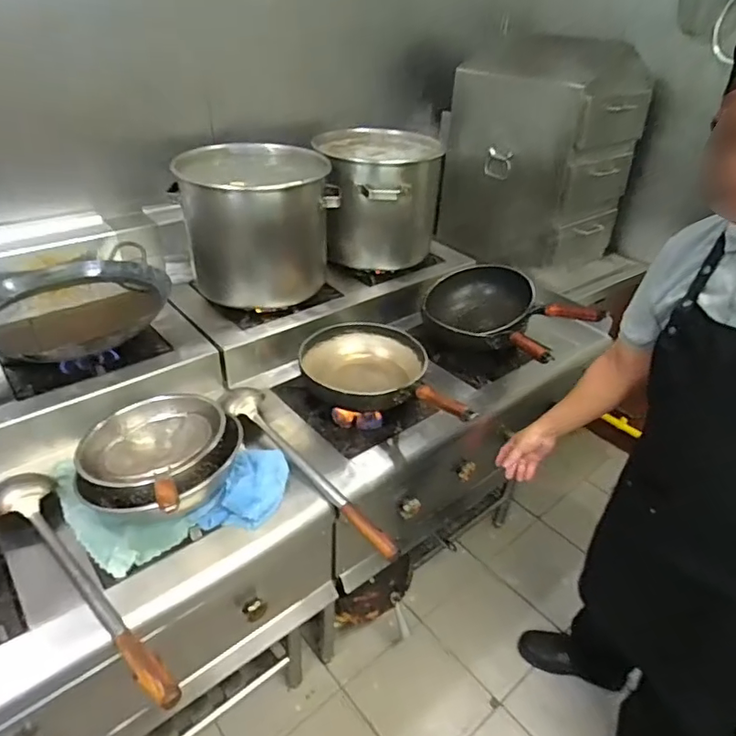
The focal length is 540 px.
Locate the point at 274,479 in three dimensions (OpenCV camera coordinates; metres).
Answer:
(-0.169, 0.202, 0.968)

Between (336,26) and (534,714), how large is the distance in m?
2.077

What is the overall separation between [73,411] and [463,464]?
2.769ft

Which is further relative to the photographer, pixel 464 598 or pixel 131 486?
pixel 464 598

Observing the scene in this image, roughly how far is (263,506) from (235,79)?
1.312 meters

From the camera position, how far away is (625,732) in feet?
4.259

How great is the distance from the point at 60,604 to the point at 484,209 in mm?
1568

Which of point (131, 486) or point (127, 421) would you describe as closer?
point (131, 486)

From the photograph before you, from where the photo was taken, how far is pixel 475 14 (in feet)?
6.249

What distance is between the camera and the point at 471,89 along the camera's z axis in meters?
1.652

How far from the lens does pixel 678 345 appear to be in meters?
0.862

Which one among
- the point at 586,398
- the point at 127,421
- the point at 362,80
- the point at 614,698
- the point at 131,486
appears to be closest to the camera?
the point at 131,486

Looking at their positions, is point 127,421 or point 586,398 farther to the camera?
point 586,398

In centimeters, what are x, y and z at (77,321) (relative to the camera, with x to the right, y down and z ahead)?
(-74.6, -11.8, 137.5)

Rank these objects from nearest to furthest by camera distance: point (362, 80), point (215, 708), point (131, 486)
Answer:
point (131, 486) < point (215, 708) < point (362, 80)

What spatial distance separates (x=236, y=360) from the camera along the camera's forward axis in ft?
4.086

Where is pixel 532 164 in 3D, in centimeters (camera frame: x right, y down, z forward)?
(47.8, -58.9, 155.4)

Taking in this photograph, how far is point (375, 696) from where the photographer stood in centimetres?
145.5

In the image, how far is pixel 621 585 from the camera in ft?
3.569

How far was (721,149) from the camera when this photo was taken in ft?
2.423

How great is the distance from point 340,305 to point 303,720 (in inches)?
42.86

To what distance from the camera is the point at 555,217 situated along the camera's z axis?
5.268 ft

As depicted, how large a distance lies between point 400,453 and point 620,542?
46.7 centimetres
